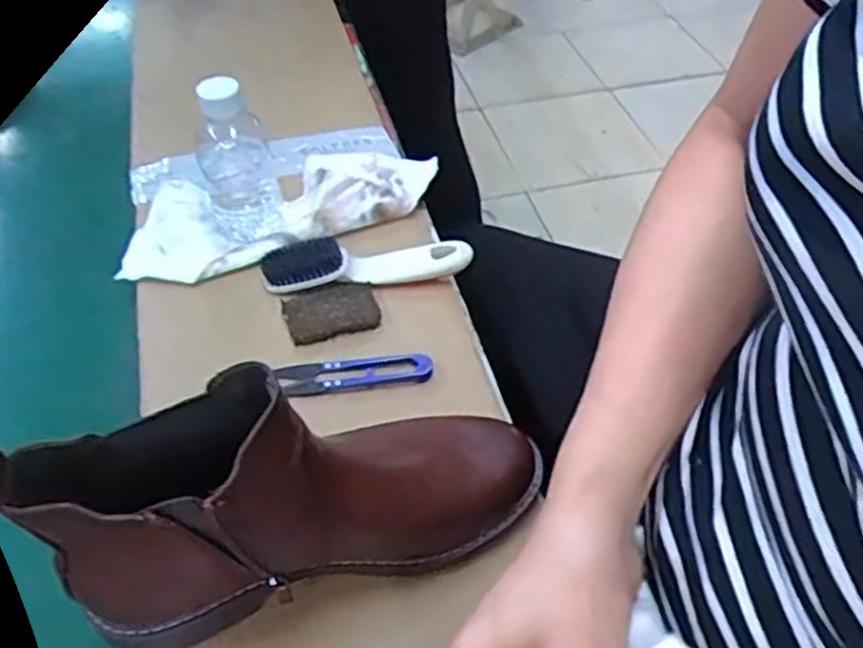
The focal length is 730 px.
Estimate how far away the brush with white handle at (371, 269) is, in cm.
57.9
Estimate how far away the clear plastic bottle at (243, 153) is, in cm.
57.6
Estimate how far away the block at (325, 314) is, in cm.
55.6
